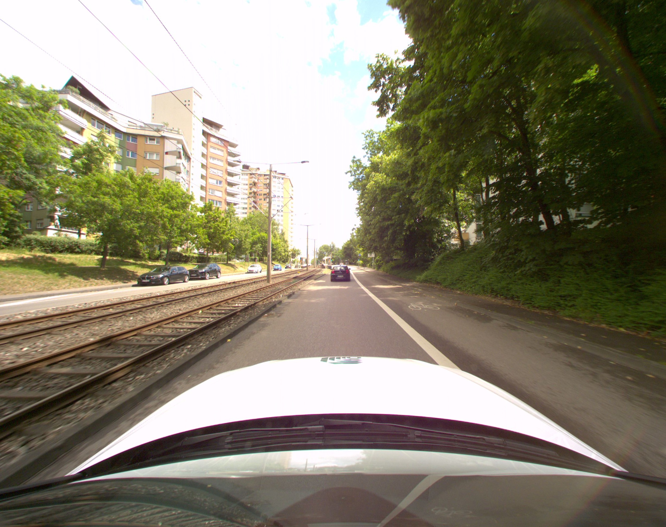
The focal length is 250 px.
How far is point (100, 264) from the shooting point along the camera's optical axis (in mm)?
24357

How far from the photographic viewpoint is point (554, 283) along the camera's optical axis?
7268 millimetres

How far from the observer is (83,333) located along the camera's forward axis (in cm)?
566

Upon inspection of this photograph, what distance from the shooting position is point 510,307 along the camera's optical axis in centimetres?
769

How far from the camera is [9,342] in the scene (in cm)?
510

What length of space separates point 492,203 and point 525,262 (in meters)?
2.39

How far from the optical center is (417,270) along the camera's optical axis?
23.0 meters

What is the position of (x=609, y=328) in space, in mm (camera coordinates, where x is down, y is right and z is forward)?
(1376, 5716, 5232)

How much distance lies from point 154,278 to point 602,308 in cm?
2301

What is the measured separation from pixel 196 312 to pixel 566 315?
10682 mm

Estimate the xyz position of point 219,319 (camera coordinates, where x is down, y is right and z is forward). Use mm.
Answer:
(1703, -3567, 7530)

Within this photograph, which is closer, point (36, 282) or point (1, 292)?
point (1, 292)

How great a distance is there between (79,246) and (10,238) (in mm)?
4203

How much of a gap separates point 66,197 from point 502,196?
28009 mm

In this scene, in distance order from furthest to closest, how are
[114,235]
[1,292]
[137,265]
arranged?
[137,265] → [114,235] → [1,292]

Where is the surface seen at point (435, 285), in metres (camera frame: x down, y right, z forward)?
(1.42, 5.92, 15.16)

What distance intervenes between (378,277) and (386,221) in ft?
27.2

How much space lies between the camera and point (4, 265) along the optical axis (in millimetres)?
17290

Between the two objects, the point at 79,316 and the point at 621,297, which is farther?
the point at 79,316

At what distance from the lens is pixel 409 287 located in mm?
14962

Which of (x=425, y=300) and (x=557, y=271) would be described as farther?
(x=425, y=300)

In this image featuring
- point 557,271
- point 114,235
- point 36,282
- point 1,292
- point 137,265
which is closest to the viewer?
point 557,271

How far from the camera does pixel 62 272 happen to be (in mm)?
16863
